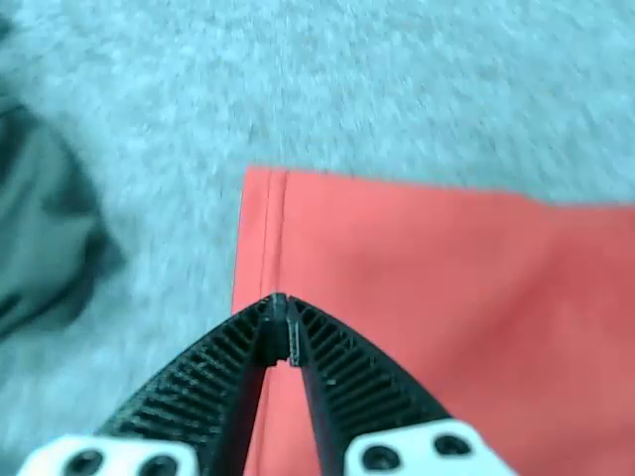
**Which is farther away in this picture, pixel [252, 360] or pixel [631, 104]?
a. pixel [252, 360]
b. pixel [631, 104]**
b. pixel [631, 104]

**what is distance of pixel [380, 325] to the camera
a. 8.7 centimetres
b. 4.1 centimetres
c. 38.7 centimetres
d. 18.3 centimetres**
d. 18.3 centimetres

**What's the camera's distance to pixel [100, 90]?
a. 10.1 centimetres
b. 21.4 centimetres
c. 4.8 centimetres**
b. 21.4 centimetres

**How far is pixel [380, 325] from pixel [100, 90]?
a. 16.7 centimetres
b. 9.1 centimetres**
a. 16.7 centimetres

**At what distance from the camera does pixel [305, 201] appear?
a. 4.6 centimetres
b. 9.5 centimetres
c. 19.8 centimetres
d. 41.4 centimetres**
c. 19.8 centimetres

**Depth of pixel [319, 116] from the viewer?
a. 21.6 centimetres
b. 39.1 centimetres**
a. 21.6 centimetres

